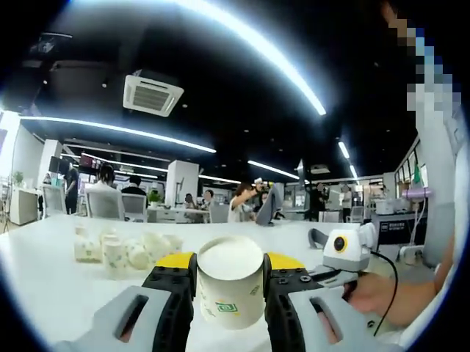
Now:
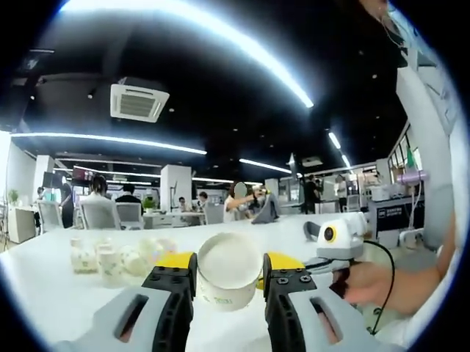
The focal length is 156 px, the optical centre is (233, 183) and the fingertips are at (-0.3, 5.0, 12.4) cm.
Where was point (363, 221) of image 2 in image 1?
[373, 234]
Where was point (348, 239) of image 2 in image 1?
[359, 251]
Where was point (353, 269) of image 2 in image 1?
[360, 280]
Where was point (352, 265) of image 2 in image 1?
[360, 276]
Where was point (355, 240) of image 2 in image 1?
[364, 252]
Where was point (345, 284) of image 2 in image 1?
[350, 294]
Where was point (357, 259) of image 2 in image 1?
[363, 270]
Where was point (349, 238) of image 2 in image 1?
[359, 250]
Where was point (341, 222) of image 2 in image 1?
[352, 233]
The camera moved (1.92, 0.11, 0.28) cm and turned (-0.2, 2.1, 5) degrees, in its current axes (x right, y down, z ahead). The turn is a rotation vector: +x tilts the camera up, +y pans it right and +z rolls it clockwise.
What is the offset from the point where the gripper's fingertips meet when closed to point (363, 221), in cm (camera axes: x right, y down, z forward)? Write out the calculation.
In image 1: (373, 234)
Lens distortion: too large to triangulate
Depth by eye: about 17.8 cm
Right of the camera: about 20.6 cm
Down from the camera: about 6.1 cm
Offset = (right, down, depth) - fingertips = (20.6, 6.1, 17.8) - (-0.3, 5.0, 12.4) = (20.9, 1.1, 5.4) cm
If I closed now, would that point be between the fingertips? no
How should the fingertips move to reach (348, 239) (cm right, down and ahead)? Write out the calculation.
In image 1: (359, 251)
Lens distortion: too large to triangulate
Depth by eye: about 17.3 cm
Right of the camera: about 17.0 cm
Down from the camera: about 8.2 cm
Offset = (right, down, depth) - fingertips = (17.0, 8.2, 17.3) - (-0.3, 5.0, 12.4) = (17.3, 3.2, 4.9) cm
If I closed now, would that point be between the fingertips? no
